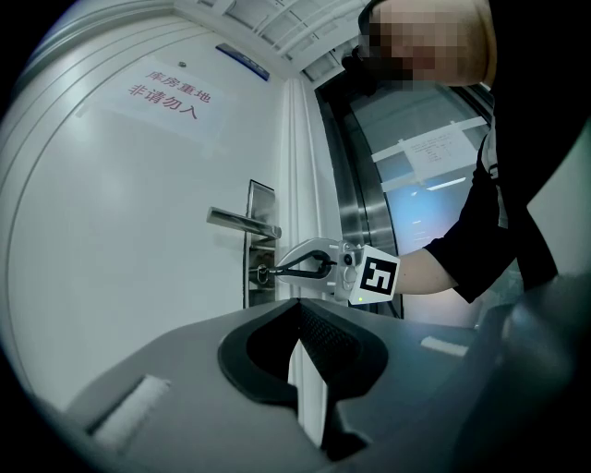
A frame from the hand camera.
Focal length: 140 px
- How far does the lock plate located at (260, 199) lie from the point of view of this shot in cm?
- 30.4 cm
- How far does pixel (196, 187) lie from the point of view of this shot in cm?
- 20.8 cm
- How far does pixel (323, 162) lie from the point of view of this shot in cm?
- 55.9 cm
- How far does pixel (271, 151) lie from the point of view of this shot in cm?
- 36.5 cm
- How far does pixel (285, 252) lie from the point of view of this shot in cm?
- 30.6 cm
